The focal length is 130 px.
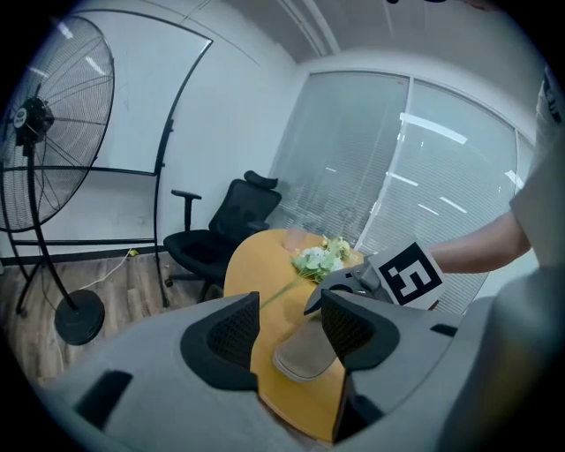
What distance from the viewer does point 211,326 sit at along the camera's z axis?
4.8cm

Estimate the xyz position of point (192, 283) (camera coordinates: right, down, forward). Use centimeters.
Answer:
(-75.9, 47.1, 91.6)

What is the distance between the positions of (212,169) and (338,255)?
3.916 feet

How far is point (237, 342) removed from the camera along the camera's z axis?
6.3cm

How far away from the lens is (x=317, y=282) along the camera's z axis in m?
0.39

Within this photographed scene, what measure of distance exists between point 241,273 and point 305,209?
3.035ft

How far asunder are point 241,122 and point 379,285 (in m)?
1.43

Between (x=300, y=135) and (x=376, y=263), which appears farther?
(x=300, y=135)

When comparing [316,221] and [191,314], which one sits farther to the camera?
[316,221]

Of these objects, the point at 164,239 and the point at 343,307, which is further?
the point at 164,239

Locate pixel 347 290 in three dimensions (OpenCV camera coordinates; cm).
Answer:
(9.3, 9.6, 18.0)

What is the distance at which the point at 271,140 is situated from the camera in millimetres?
1231

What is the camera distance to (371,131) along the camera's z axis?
0.79 metres

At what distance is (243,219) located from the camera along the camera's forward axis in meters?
1.07

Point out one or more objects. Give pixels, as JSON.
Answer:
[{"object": "case", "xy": [303, 358]}]

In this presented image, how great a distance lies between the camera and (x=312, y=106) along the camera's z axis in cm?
104.0

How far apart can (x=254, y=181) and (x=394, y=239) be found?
121.8cm

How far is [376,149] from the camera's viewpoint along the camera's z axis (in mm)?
793
